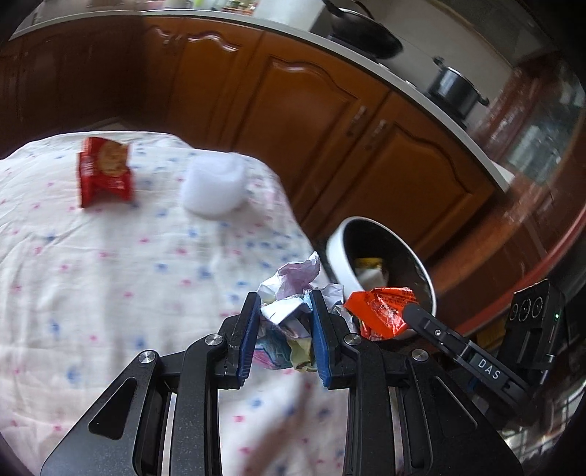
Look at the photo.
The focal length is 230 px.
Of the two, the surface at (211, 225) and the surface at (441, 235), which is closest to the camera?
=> the surface at (211, 225)
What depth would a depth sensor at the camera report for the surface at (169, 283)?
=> around 17.7 centimeters
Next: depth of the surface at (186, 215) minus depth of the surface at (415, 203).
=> around -38.8 centimeters
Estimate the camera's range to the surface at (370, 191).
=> around 67.2 centimeters
